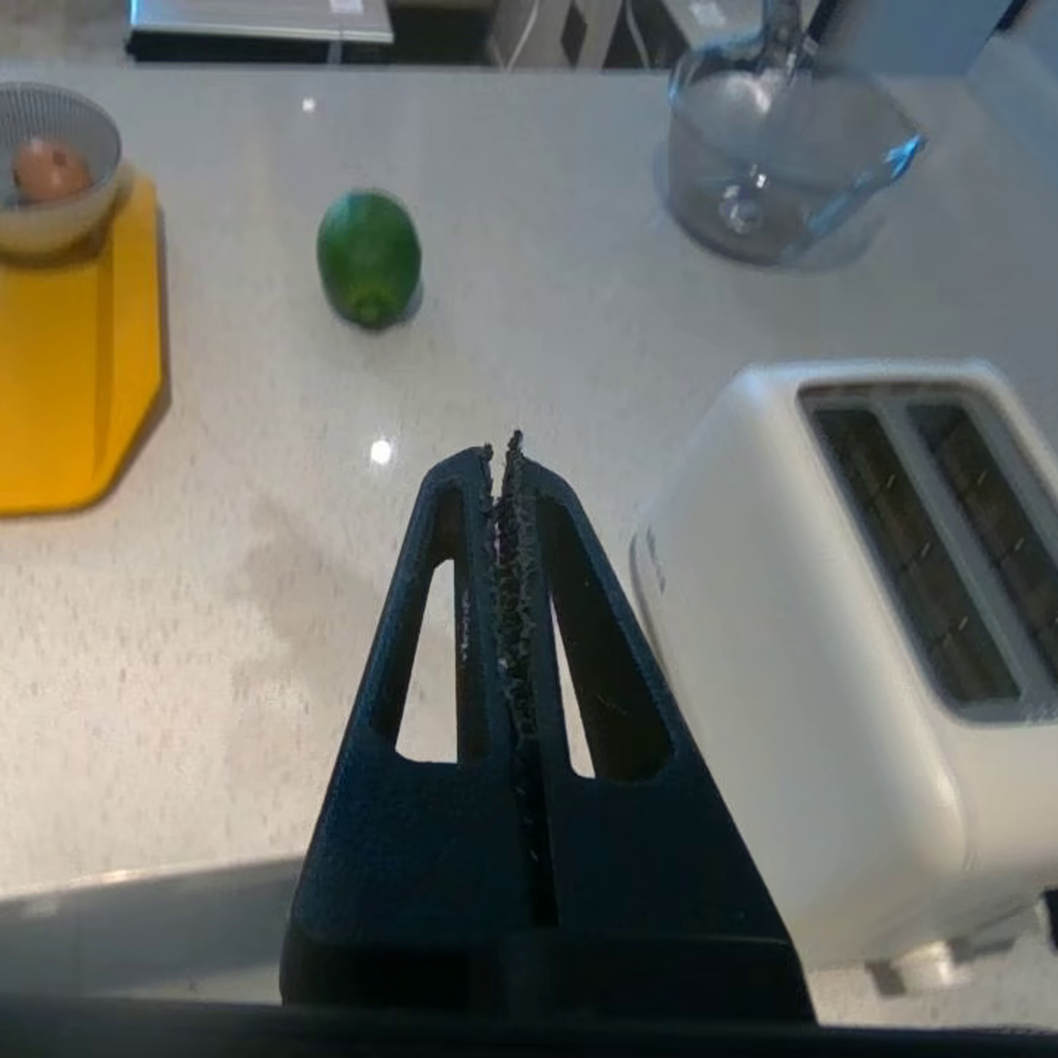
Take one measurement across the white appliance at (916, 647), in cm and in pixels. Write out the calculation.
True size ≈ 21.7 cm
Opposite edges: (778, 364), (1040, 899)
Size in pixels = √((1040 − 778)² + (899 − 364)²) = 596 px
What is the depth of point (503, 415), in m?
0.555
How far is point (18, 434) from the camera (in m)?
0.510
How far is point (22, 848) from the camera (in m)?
0.398
